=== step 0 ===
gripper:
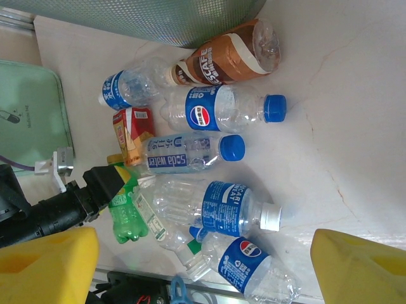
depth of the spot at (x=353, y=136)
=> Relative to the camera, the spot at (x=353, y=136) sits at a depth of 25.0 centimetres.
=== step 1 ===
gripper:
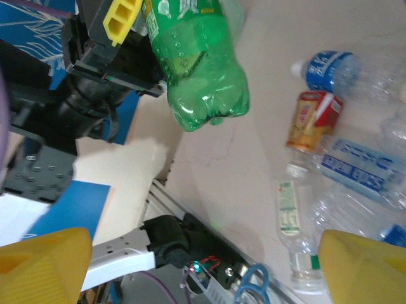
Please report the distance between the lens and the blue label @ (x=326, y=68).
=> By my estimate, the blue label @ (x=326, y=68) is 35.2 centimetres from the camera.
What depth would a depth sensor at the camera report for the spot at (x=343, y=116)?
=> The distance from the camera to the spot at (x=343, y=116) is 38.0 centimetres.
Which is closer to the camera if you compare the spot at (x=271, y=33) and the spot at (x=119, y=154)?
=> For the spot at (x=271, y=33) versus the spot at (x=119, y=154), closer to the camera is the spot at (x=271, y=33).
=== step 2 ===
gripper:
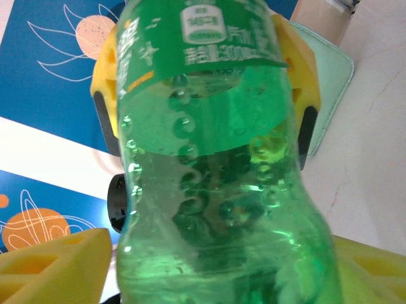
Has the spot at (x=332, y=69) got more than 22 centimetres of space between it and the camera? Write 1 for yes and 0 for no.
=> 1
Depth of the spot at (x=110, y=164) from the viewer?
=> Along the camera's viewing axis, the spot at (x=110, y=164) is 65.2 centimetres out.
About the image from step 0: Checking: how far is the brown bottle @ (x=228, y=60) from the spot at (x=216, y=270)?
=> The distance of the brown bottle @ (x=228, y=60) from the spot at (x=216, y=270) is about 25.3 centimetres.
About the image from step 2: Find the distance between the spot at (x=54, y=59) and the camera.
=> The range from the camera to the spot at (x=54, y=59) is 57.5 centimetres.
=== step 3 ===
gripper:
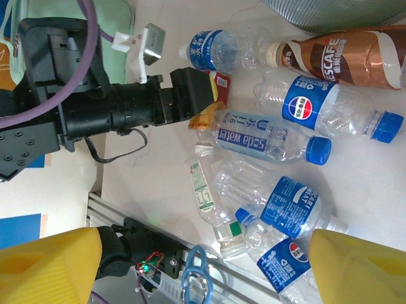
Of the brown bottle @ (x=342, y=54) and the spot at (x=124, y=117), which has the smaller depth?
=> Between the brown bottle @ (x=342, y=54) and the spot at (x=124, y=117), the lens is nearest to the brown bottle @ (x=342, y=54).
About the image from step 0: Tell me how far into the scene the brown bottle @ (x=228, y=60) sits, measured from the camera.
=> The brown bottle @ (x=228, y=60) has a depth from the camera of 26.4 centimetres.
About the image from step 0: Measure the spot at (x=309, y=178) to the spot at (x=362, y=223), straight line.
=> As the crow flies, the spot at (x=309, y=178) to the spot at (x=362, y=223) is 6.7 centimetres.
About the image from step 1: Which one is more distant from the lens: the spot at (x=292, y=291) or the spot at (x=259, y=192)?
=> Depth comparison of the spot at (x=292, y=291) and the spot at (x=259, y=192): the farther is the spot at (x=259, y=192).
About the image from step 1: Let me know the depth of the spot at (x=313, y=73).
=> By my estimate, the spot at (x=313, y=73) is 36.9 centimetres from the camera.
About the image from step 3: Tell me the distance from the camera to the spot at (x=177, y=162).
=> The distance between the camera and the spot at (x=177, y=162) comes out to 49.3 centimetres.
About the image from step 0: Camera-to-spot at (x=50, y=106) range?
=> The picture puts the spot at (x=50, y=106) at a depth of 60.5 centimetres.
